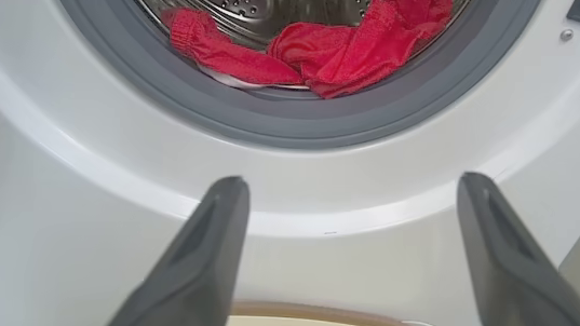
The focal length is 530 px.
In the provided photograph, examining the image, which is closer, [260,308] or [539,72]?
[539,72]

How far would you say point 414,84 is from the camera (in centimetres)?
37.3

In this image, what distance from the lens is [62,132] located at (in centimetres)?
40.1

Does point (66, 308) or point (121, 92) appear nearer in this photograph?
point (121, 92)

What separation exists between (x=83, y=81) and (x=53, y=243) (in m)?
0.151

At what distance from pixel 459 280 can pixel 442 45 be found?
0.216 meters

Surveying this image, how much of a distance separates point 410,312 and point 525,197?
6.44 inches

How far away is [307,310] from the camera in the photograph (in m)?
0.490

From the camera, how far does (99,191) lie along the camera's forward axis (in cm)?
41.7

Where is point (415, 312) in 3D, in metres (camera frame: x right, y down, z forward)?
(0.118, 0.139, 0.499)

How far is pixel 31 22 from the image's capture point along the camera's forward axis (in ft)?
1.156

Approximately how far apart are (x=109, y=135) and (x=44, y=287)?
0.572 ft

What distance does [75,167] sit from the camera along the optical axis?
405 millimetres

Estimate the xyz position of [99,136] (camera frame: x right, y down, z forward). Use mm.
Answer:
(-138, -20, 406)

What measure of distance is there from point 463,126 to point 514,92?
4.5cm

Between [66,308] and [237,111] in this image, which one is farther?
[66,308]

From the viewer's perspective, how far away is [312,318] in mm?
492

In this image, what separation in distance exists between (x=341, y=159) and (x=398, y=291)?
0.487 ft

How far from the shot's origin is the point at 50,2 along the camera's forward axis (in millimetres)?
344

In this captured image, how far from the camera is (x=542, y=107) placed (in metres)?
0.367

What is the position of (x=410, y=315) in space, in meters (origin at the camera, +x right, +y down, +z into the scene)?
(0.114, 0.143, 0.503)
